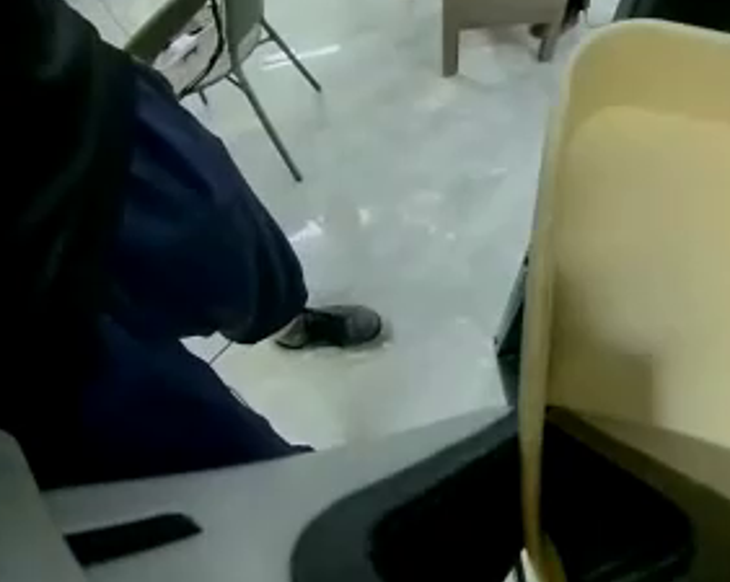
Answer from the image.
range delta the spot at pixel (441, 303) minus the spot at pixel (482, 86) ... -0.25 meters
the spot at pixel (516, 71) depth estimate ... 1.23 meters
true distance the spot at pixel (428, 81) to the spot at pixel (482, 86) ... 0.20 meters
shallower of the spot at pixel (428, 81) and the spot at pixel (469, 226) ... the spot at pixel (469, 226)
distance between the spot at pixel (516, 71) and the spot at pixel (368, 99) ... 0.56 meters
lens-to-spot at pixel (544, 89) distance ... 1.18 meters
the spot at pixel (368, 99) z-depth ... 1.30 meters
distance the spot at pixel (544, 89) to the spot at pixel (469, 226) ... 0.65 meters
